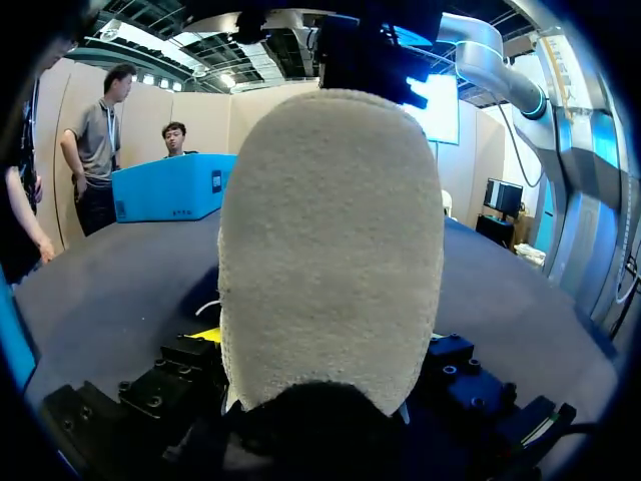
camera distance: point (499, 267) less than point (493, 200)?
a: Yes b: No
a: Yes

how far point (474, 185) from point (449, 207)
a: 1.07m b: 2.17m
a: 1.07m

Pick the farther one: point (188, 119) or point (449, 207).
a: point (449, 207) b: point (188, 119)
b: point (188, 119)

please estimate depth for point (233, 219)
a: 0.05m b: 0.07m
a: 0.05m

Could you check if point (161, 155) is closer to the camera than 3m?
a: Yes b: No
a: Yes

